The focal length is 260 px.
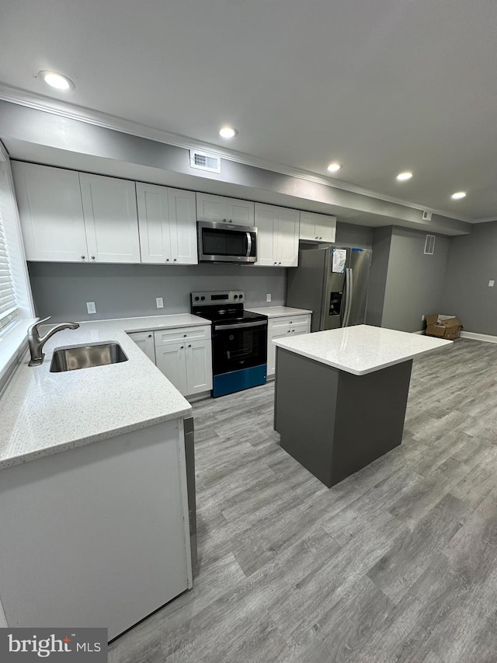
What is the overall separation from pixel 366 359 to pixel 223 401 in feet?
6.03

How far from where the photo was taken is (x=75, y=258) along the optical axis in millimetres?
2307

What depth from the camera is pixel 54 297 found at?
2543mm

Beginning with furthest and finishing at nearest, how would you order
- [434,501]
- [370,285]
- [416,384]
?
[370,285], [416,384], [434,501]

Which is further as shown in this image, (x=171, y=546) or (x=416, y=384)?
(x=416, y=384)

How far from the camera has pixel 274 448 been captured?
2.19 meters

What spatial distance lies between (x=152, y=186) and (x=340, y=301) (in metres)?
2.68

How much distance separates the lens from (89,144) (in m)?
1.90

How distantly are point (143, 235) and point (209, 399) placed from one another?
190cm

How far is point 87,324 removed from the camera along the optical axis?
8.65 feet

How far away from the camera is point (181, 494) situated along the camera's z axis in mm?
1079

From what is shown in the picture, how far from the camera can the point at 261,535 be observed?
1468 mm

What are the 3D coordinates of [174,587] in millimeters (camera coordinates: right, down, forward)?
(-331, 1144, 1150)

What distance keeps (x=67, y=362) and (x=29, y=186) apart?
4.80 ft

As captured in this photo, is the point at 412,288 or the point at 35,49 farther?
the point at 412,288

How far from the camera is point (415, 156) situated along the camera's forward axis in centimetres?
254

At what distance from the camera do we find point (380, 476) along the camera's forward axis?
1905 millimetres

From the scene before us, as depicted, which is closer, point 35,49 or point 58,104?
point 35,49

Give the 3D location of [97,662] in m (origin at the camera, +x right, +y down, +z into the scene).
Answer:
(-0.54, 1.18, 0.92)

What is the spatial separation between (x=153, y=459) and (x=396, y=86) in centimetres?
246

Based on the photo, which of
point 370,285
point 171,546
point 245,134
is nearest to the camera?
point 171,546

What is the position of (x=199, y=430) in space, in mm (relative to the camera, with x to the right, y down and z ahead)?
(-459, 933, 2439)

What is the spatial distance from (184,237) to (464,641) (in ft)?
10.6
